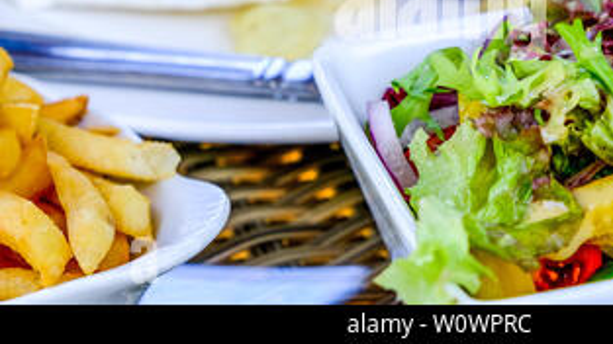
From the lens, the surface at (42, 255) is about 54.8 centimeters away.
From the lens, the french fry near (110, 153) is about 59.8 centimeters away.
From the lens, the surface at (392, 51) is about 62.6 centimeters away.
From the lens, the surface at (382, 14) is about 78.0 centimeters away.
